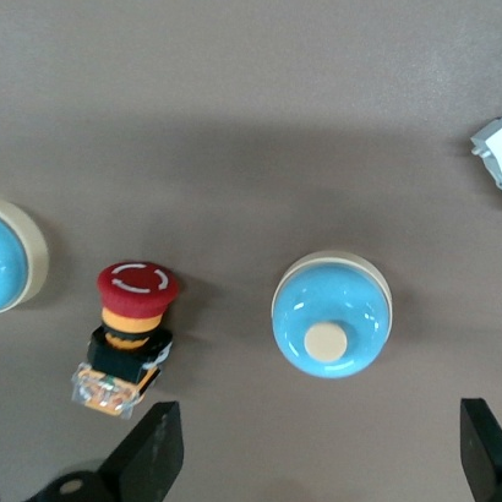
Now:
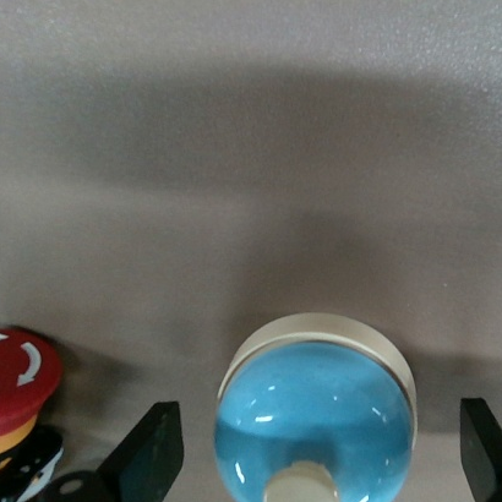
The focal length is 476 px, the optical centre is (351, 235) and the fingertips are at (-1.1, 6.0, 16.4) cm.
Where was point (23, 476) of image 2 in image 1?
[154, 350]
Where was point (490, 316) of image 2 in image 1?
[434, 251]
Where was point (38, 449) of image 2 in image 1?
[161, 337]
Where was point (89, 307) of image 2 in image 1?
[194, 250]
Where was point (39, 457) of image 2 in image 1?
[161, 342]
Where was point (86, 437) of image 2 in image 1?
[184, 336]
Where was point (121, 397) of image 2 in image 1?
[210, 308]
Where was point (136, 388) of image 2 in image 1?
[219, 301]
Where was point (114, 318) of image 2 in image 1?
[208, 257]
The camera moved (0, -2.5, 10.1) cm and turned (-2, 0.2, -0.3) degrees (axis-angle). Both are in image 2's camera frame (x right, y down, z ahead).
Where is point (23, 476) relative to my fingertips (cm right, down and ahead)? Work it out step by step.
Same point in image 1: (154, 350)
Lens distortion: small
Corrected for the turn = (154, 350) rotated by (2, -0.2, 0.3) degrees = (153, 332)
Disparity in y = 332 - 476 = -144 px
Pixels from centre = 332 - 235 = 97 px
Depth = (focal length × move down - pixels from centre × move ahead) / disparity = (476 × (-2.5) - 97 × 10.1) / (-144) = (-1190 - 979.7) / (-144) = -2169.7 / (-144) = 15.1 cm
Right of the camera ≈ -10.5 cm
Down from the camera ≈ 7.8 cm
Offset = (right, down, depth) - fingertips = (-10.5, 7.8, 15.1) - (-1.1, 6.0, 16.4) = (-9.4, 1.8, -1.3) cm
Would the fingertips close on that exact spot? no
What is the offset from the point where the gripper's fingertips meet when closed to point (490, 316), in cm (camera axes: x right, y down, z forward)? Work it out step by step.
Same point in image 1: (434, 251)
Lens distortion: small
Corrected for the turn = (434, 251) rotated by (2, -0.2, 0.3) degrees = (432, 235)
Disparity in y = 235 - 316 = -81 px
Pixels from centre = 235 - 235 = 0 px
Depth = (focal length × move down - pixels from centre × move ahead) / disparity = (476 × (-2.5) - 0 × 10.1) / (-81) = (-1190 - 0) / (-81) = -1190 / (-81) = 14.7 cm
Right of the camera = (x - centre x) × depth / focal length = (490 - 351) × 14.7 / 476 = 4.3 cm
Down from the camera = (y - centre y) × depth / focal length = (316 - 235) × 14.7 / 476 = 2.5 cm
Offset = (right, down, depth) - fingertips = (4.3, 2.5, 14.7) - (-1.1, 6.0, 16.4) = (5.4, -3.5, -1.7) cm
Would the fingertips close on that exact spot? no
